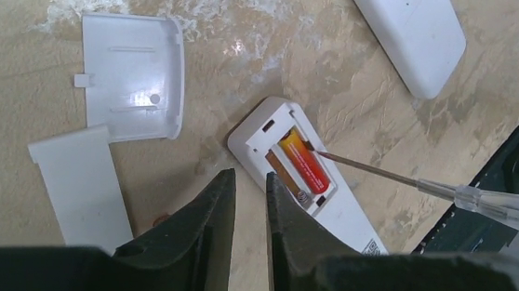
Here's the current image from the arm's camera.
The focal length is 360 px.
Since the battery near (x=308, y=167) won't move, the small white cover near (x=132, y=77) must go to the right in the image to meet it.
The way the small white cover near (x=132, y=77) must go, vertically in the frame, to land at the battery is down.
